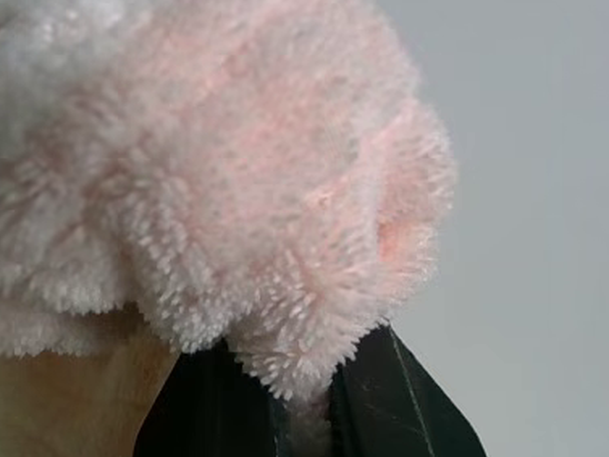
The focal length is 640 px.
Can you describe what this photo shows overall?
A fluffy, pale pink fabric item fills much of the view, bunched up close to the camera. Two black gripper fingers are at the bottom, with the fabric at their tips. Behind them are a plain grey surface on the right and a bit of light brown, wood-like surface at the lower left.

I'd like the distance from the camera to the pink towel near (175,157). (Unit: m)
Around 0.058 metres.

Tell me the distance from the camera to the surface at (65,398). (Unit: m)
The depth is 0.099 metres.

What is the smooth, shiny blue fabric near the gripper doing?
The fabric is fluffy and pale pink, not smooth and blue; it is bunched up at the gripper's tips.

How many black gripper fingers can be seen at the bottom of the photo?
Two

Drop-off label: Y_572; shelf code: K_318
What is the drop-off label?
The drop-off label is Y_572.

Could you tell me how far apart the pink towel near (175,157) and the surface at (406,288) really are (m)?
Best guess: 0.033 metres.

